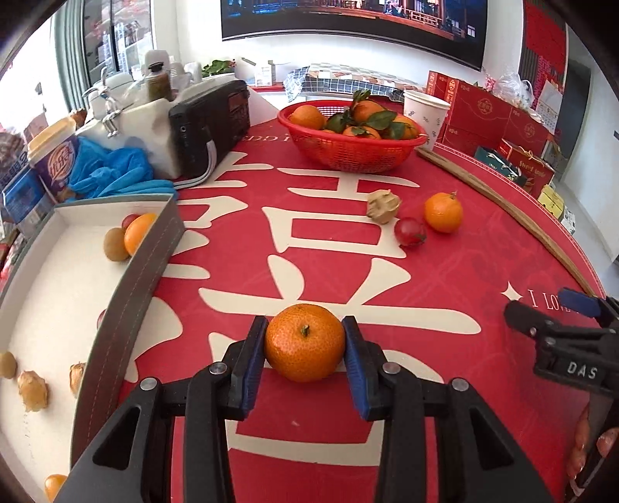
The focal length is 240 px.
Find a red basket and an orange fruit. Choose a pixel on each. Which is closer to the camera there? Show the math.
Red basket: at (340, 152), depth ≈ 20.2 cm
Orange fruit: at (304, 341), depth ≈ 9.3 cm
Depths: 9.3 < 20.2
Closer to the camera: orange fruit
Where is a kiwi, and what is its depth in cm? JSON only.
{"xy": [115, 250], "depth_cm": 14.0}
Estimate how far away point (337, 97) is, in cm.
118.1
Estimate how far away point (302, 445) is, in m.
0.090
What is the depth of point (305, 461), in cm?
8.4
